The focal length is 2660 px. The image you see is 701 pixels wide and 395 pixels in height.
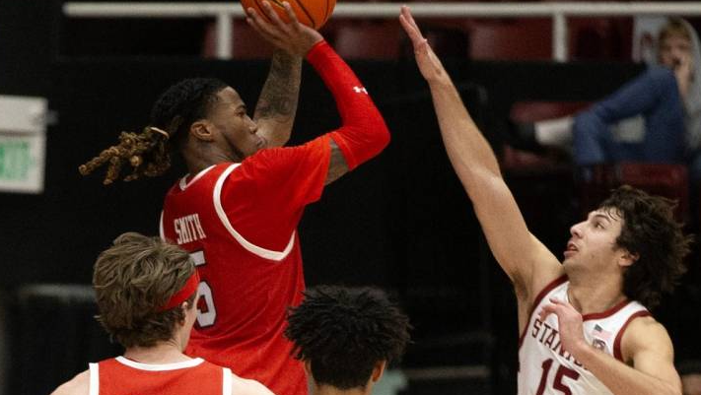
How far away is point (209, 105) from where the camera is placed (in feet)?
28.6

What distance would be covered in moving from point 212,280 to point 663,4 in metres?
5.73

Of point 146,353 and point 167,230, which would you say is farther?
point 167,230

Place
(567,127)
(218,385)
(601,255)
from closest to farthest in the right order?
(218,385), (601,255), (567,127)

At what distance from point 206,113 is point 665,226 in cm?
154

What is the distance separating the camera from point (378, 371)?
6.95 meters

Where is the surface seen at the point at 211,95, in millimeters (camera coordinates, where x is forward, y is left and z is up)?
(8750, 457, 337)

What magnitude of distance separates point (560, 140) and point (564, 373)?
4.81 m

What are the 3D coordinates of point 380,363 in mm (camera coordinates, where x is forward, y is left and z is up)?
(6954, -77, -435)

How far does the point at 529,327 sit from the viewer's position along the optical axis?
8.67 metres

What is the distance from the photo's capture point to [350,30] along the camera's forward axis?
50.7 feet

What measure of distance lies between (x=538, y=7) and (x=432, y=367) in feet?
6.36

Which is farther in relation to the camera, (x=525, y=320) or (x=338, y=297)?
(x=525, y=320)

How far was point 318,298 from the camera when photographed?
7142mm

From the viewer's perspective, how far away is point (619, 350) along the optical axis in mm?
8282

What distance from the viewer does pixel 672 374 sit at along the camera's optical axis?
7962 mm

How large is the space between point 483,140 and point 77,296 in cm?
562

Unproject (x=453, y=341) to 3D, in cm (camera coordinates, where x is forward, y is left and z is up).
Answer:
(1294, -50, -70)

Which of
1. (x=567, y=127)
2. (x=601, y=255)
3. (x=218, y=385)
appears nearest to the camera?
(x=218, y=385)

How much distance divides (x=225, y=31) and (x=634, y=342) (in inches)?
239

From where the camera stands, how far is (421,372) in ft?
43.7

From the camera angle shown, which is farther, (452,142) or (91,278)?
(91,278)

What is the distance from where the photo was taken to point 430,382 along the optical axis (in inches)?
520
